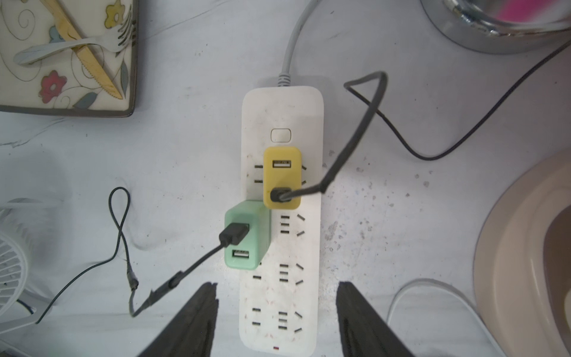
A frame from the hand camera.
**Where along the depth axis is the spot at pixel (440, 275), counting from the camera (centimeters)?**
Roughly 19 cm

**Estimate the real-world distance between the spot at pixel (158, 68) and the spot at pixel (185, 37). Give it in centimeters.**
Roughly 5 cm

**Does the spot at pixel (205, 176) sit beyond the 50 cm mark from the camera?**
No

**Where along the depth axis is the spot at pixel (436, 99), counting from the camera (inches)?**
Roughly 7 in

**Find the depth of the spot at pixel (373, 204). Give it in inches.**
Roughly 8 in

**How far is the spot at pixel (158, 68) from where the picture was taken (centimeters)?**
Roughly 23 cm

